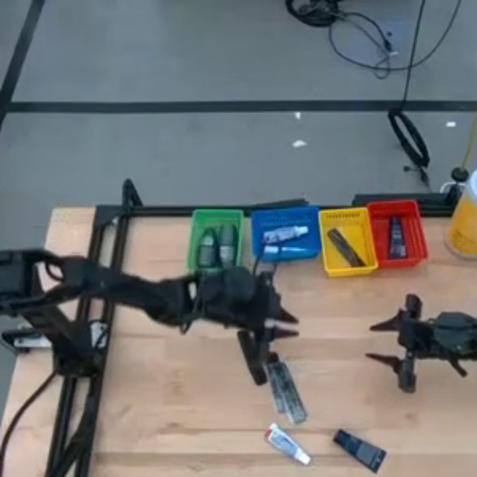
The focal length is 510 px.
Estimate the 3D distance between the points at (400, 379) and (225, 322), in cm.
32.4
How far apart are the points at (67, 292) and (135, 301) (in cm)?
10.9
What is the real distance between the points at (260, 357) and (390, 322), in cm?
25.6
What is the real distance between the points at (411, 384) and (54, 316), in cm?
60.8
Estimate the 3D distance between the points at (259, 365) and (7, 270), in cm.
42.4
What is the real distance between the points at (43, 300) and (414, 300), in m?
0.618
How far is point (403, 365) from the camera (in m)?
0.918
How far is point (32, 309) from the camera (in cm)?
70.2
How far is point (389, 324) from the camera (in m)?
0.955
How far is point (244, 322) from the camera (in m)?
0.909
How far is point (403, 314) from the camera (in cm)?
94.5
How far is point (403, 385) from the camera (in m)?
0.882
